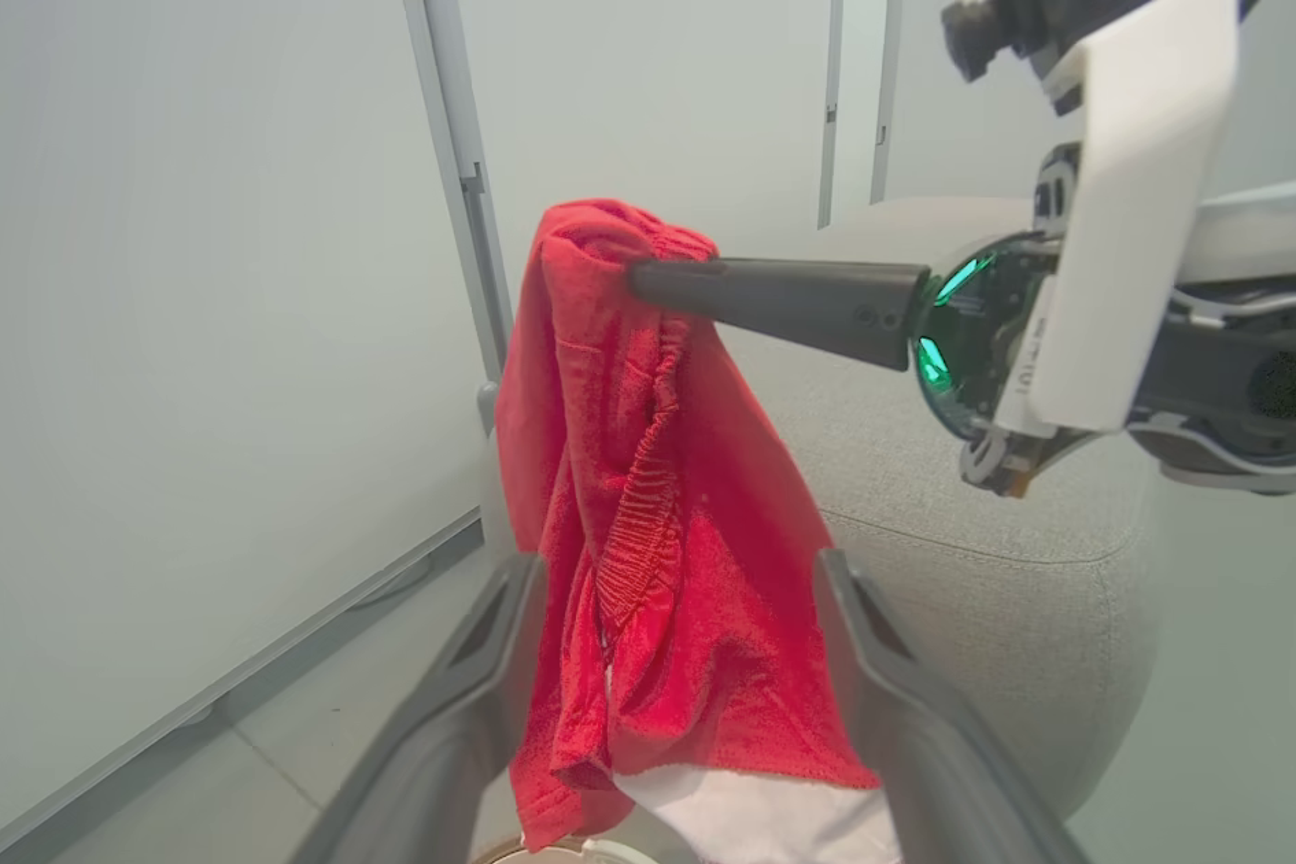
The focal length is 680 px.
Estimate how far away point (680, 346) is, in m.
0.19
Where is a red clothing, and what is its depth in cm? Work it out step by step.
Position in the image: (664, 512)
Edge pixels: (585, 202), (690, 762)
Size in the image = √((690 − 585)² + (762 − 202)²) = 570 px
True size ≈ 18.3 cm
Distance = focal length × true size ÷ size in the image = 680 × 18.3 ÷ 570 = 21.8 cm
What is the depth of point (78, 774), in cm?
60.6
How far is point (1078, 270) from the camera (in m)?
0.11
